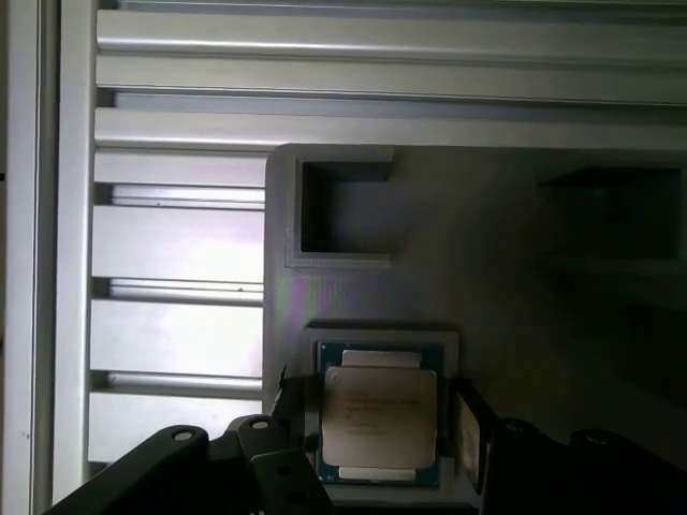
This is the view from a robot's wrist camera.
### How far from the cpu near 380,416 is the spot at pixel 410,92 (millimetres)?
128mm

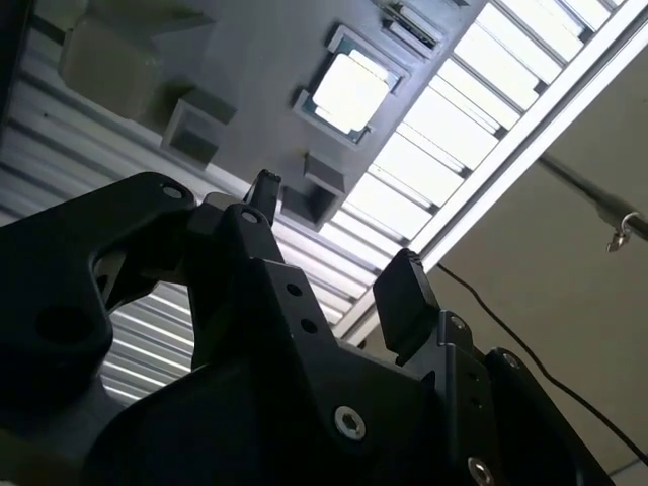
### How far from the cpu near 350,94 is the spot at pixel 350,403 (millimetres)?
243mm

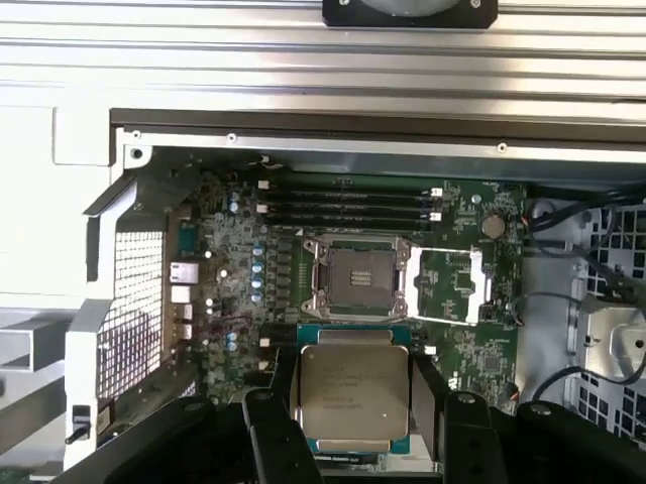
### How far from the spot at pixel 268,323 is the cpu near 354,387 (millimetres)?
208mm

